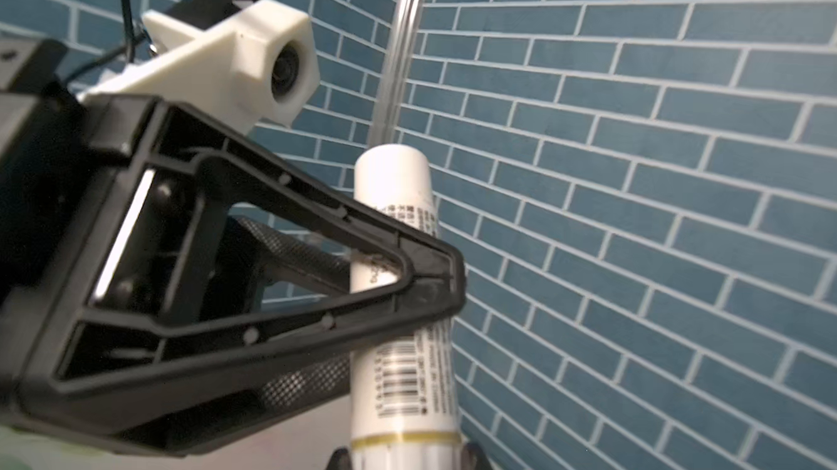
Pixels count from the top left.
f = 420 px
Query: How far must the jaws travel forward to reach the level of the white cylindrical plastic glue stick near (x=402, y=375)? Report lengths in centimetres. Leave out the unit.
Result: 0.7
